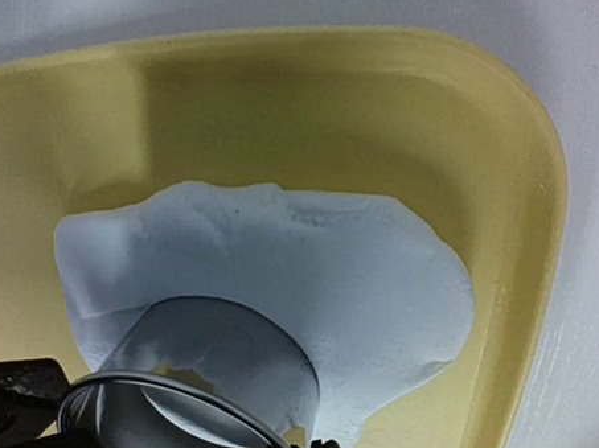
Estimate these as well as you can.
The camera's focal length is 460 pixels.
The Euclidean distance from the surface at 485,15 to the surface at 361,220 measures 2.1 inches.
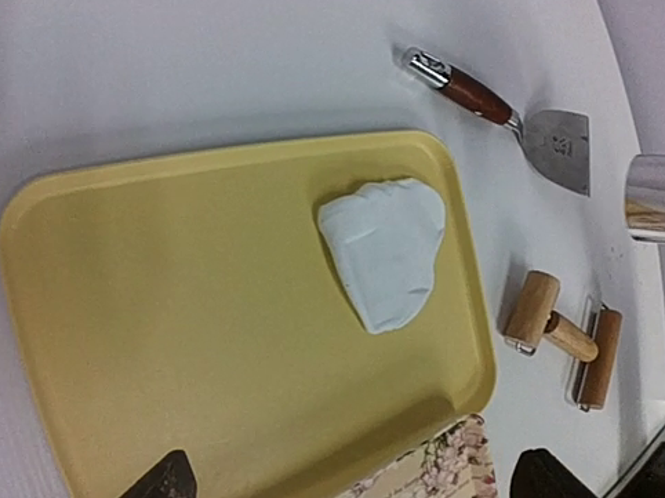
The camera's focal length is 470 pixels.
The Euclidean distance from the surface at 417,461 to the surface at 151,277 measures 8.2 inches.
